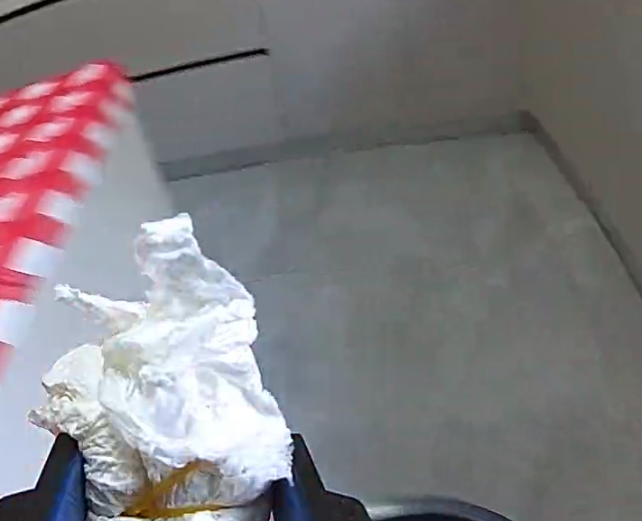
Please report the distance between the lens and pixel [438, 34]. About 64.5 in.
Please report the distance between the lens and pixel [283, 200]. About 69.4 in.
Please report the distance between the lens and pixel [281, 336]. About 54.0 in.
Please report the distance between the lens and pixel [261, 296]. About 58.1 in.
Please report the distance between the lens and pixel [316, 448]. About 44.9 in.
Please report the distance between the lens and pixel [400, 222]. About 64.4 in.
